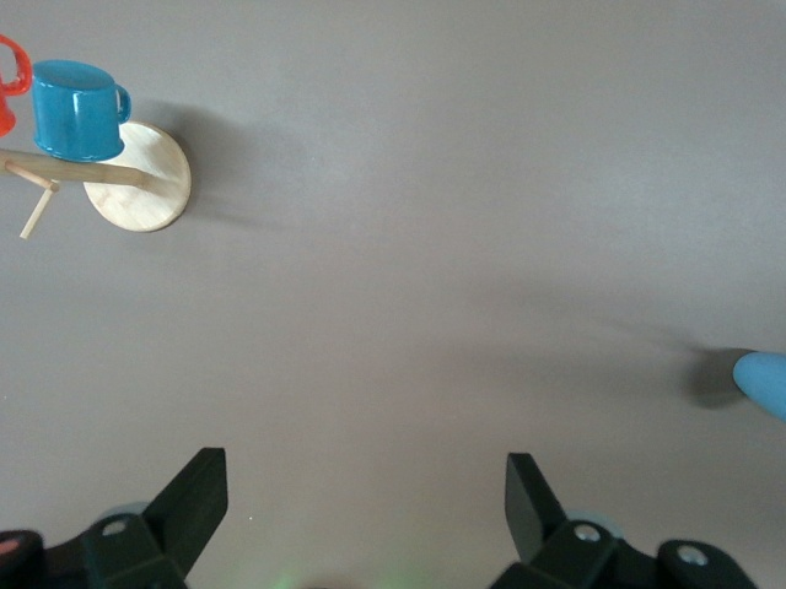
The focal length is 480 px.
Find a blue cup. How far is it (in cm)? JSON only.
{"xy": [80, 107], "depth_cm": 42.2}
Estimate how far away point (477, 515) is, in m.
0.662
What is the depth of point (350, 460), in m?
0.651
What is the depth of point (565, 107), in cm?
55.6
